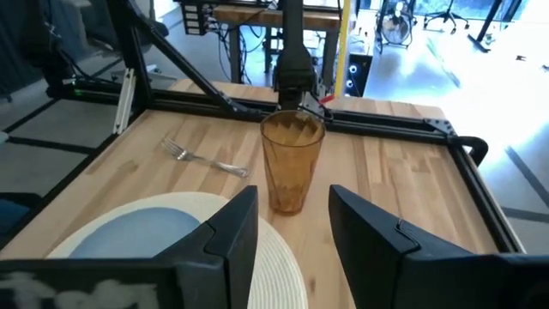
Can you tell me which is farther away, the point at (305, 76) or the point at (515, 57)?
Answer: the point at (515, 57)
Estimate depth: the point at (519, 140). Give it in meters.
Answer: 2.14 m
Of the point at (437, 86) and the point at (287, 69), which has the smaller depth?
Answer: the point at (287, 69)
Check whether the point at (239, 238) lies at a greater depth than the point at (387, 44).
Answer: no
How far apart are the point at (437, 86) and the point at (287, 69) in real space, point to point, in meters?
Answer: 2.85 m
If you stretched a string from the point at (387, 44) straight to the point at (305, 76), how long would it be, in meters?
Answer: 3.59 m
